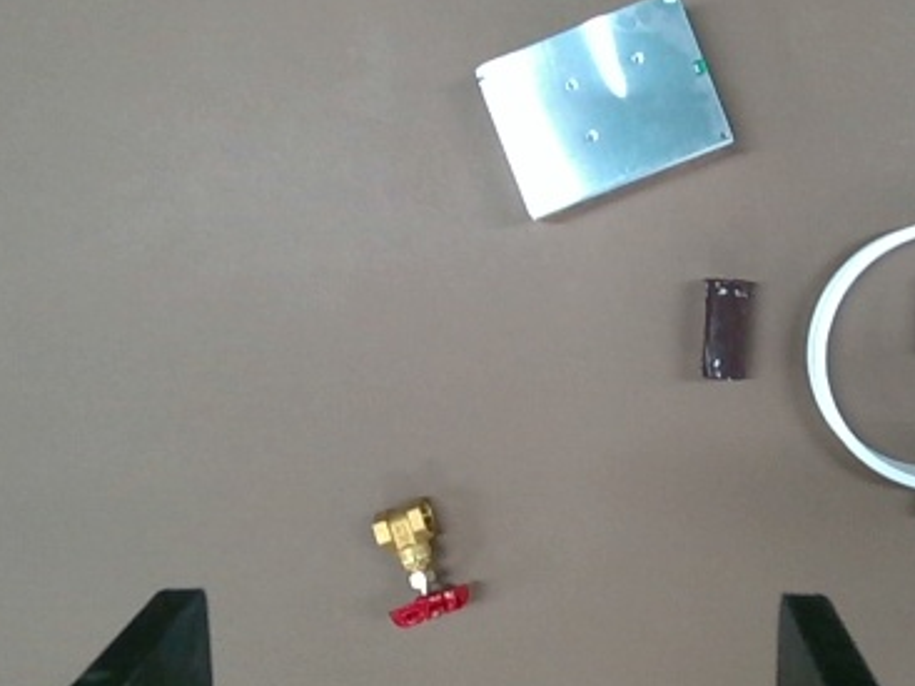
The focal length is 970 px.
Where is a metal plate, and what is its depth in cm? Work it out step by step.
Position in the image: (604, 103)
Endpoints: (502, 144), (706, 64)
Apparent span = √((706 − 502)² + (144 − 64)²) = 219 px
Real span ≈ 13.2 cm
Depth = focal length × real span ÷ apparent span = 970 × 13.2 ÷ 219 = 58.5 cm
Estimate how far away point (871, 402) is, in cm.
61.0
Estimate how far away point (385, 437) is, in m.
0.64
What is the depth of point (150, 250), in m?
0.65
